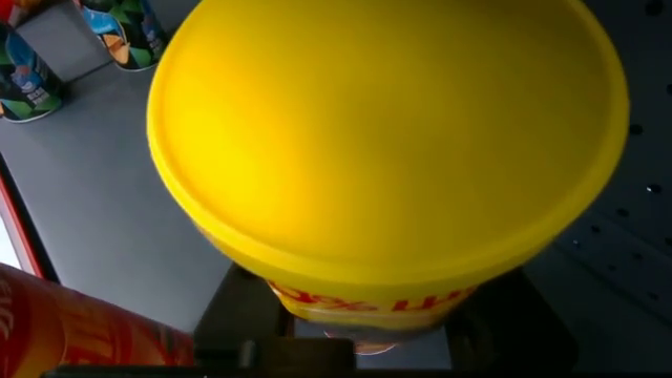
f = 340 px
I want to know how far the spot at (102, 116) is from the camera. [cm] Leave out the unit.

36.7

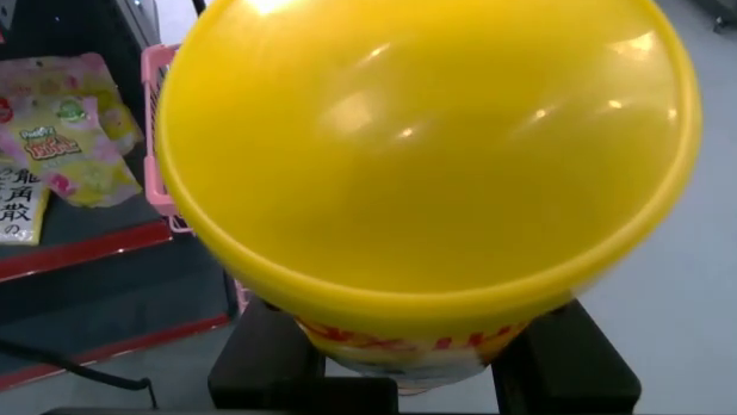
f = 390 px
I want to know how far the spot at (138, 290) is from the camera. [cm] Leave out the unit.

101.9

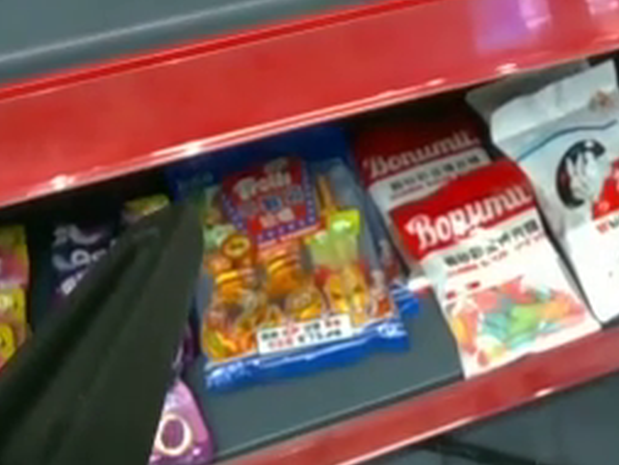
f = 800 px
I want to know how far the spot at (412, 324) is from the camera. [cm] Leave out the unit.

67.0

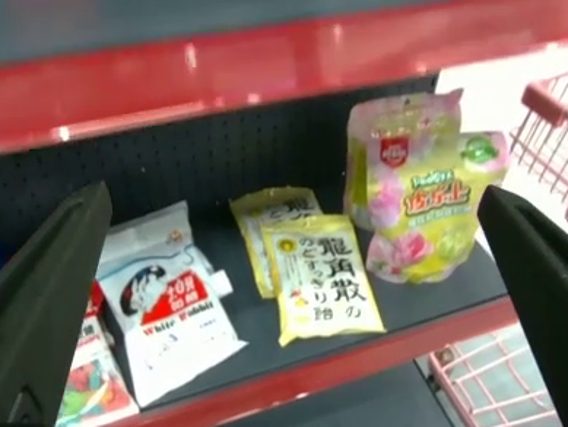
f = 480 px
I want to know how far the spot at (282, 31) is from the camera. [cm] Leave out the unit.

26.7

